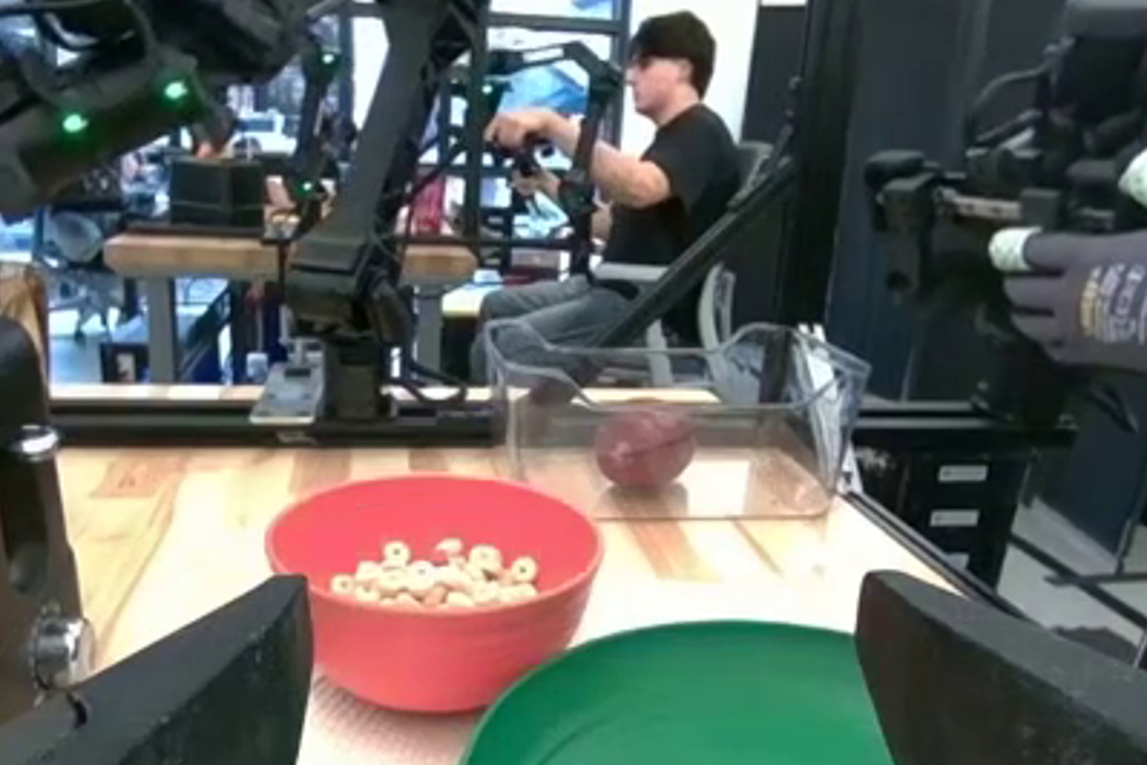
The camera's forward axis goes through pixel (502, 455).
Report the vector from the camera to the red apple as three numbers in cm, with axes x right, y down, z forward. (9.8, -1.4, 64.4)
